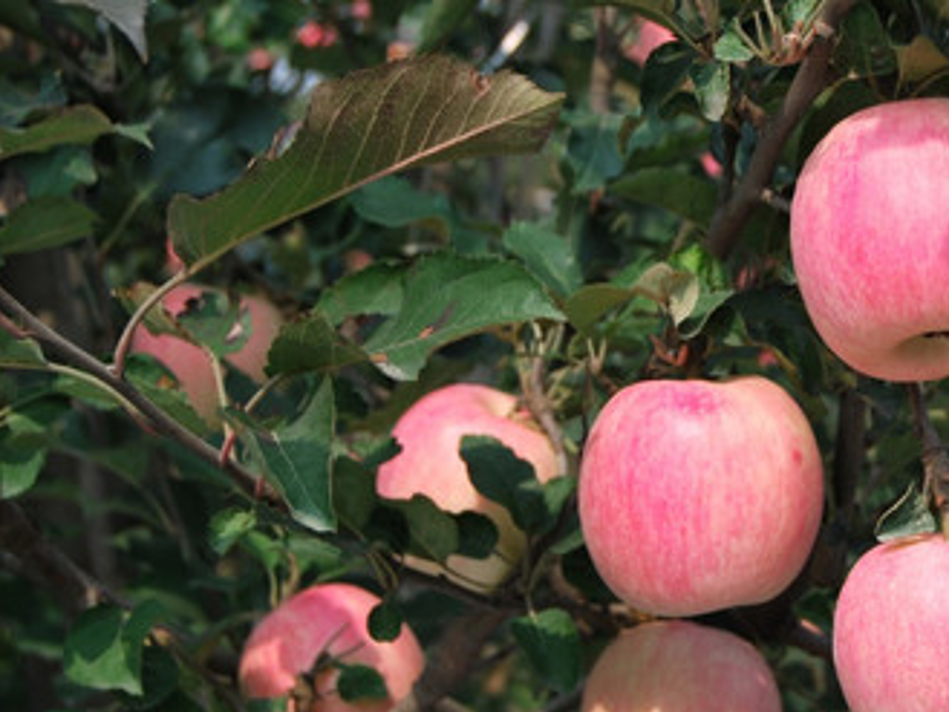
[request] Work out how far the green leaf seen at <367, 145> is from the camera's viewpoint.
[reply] 26.9 in
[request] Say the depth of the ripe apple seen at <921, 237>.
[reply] 26.4 in
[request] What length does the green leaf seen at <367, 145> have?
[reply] 4.3 in
